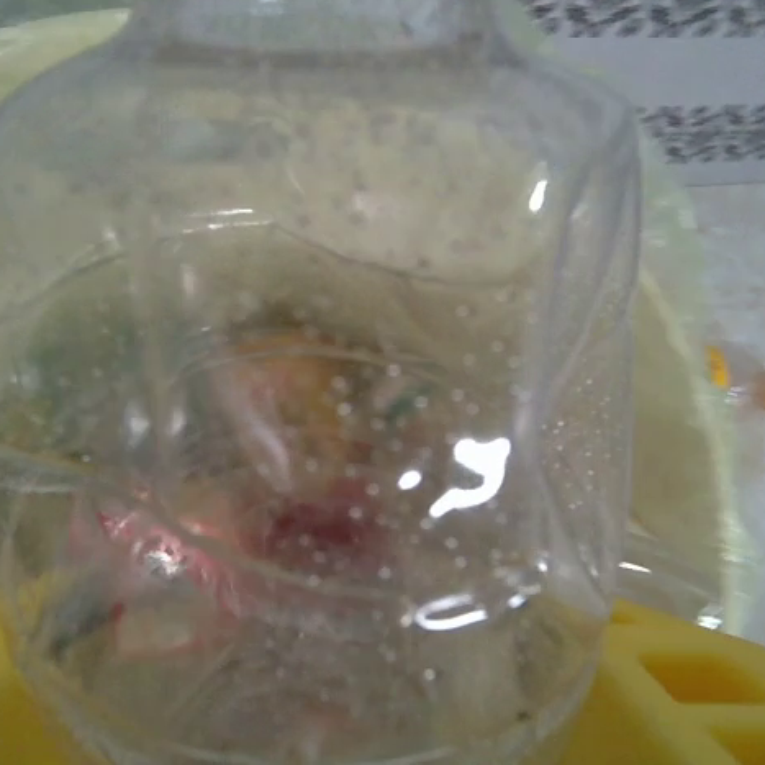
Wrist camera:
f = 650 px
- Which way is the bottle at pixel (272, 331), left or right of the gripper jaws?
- That's left.
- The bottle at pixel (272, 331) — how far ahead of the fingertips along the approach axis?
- The bottle at pixel (272, 331): 8.5cm.
